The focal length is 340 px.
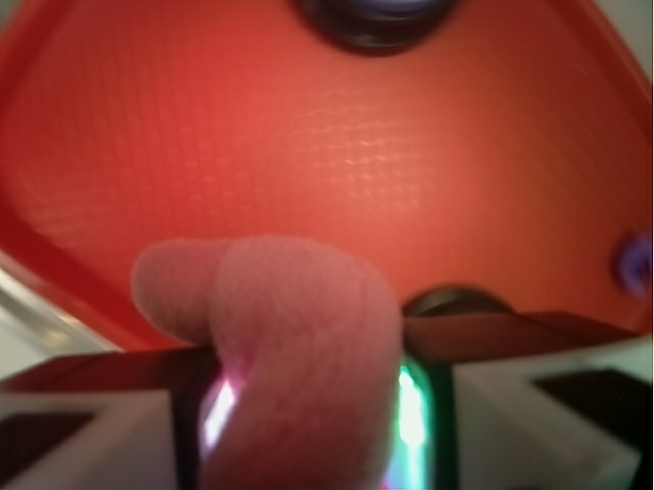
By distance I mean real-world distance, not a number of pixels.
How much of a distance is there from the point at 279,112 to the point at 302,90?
15 mm

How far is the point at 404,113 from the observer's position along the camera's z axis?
163mm

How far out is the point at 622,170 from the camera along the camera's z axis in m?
0.181

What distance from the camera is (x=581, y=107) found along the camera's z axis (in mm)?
171

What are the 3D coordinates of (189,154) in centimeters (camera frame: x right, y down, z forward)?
(-5.7, -4.5, 15.8)

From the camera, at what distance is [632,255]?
19.2 centimetres

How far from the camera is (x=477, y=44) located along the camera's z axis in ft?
0.522

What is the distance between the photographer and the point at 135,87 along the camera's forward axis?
14.9 cm

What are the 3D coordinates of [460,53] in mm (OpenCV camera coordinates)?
(74, -97, 160)

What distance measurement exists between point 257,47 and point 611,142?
202mm

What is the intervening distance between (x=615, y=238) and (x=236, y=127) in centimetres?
22.9

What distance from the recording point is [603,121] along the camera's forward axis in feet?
0.571

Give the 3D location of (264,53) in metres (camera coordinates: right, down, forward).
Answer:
(-0.021, -0.090, 0.151)

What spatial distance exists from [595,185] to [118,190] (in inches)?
10.14

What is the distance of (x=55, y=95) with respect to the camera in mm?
146

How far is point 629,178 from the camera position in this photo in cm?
18.3

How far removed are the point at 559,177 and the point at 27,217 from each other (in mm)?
279

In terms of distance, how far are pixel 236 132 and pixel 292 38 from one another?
1.97 inches
